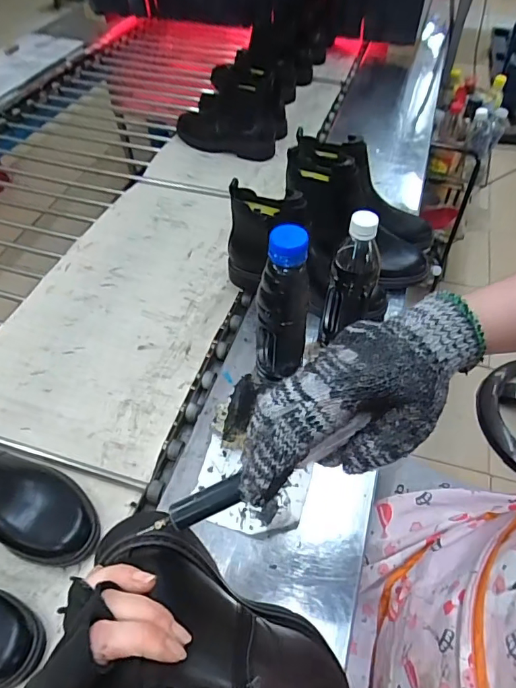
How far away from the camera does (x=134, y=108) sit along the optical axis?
1.24 meters

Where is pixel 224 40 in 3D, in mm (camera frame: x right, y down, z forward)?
(-108, -993, 1523)

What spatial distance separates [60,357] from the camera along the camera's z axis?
69.0 centimetres

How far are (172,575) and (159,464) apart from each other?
0.30 meters

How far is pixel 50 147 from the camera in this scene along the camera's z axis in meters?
1.09

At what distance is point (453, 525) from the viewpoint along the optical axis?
46.9 centimetres

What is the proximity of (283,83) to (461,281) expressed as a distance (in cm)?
91.1

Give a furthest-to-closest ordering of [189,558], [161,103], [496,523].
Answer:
[161,103], [496,523], [189,558]

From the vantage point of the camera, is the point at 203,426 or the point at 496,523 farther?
the point at 203,426

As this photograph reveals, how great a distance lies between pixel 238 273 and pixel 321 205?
163mm

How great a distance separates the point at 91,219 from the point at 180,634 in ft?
2.68

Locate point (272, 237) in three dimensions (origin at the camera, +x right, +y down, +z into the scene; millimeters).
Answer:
(15, -108, 473)

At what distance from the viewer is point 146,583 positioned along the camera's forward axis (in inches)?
10.23

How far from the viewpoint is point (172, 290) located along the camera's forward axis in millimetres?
781

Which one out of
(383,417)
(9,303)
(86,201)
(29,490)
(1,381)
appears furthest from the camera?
(86,201)

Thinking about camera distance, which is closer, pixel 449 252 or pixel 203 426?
pixel 203 426

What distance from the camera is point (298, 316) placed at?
0.53 metres

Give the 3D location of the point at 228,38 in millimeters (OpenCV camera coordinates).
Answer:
(-97, -1002, 1527)

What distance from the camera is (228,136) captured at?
1.02m

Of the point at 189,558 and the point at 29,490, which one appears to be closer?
the point at 189,558

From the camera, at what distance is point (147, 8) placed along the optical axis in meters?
1.56

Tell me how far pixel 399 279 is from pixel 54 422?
1.768 feet

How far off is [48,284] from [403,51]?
1196 mm
